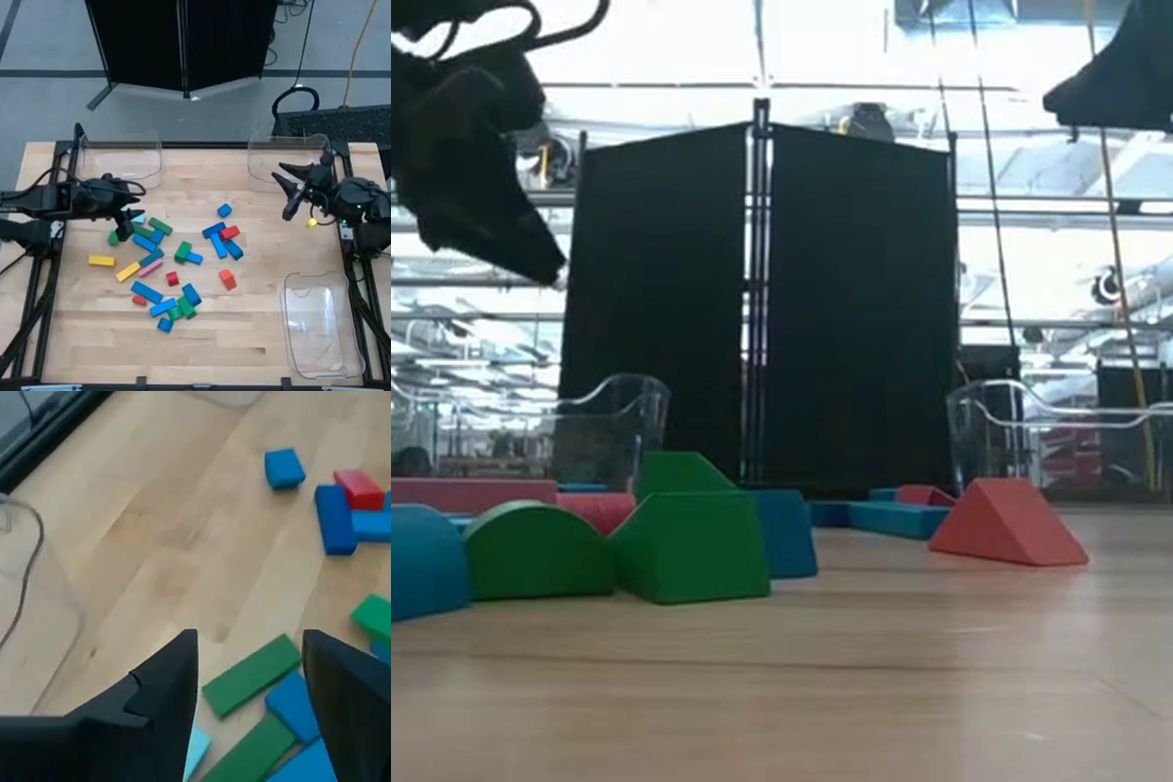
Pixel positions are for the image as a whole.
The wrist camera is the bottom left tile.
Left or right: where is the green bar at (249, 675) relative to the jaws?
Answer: Right
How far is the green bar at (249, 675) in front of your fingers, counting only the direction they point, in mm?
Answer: 115 millimeters
